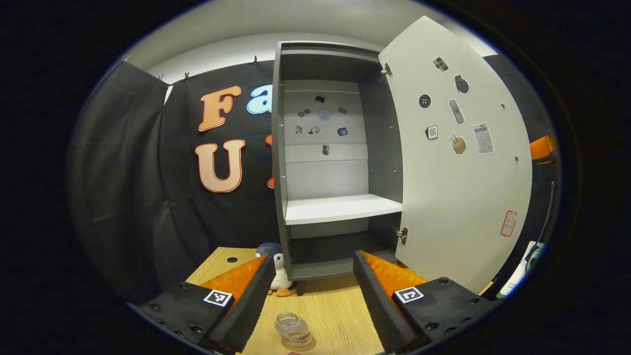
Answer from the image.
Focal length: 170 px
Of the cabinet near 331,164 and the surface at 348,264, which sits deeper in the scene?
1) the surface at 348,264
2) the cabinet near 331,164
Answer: 2) the cabinet near 331,164
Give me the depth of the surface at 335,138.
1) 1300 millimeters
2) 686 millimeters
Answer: 2) 686 millimeters
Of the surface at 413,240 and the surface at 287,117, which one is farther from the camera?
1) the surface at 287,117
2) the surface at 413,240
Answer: 1) the surface at 287,117
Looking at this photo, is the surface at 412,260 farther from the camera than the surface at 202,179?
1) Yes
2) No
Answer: 2) No
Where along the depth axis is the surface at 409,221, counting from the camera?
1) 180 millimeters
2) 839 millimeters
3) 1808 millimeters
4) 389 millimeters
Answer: 4) 389 millimeters
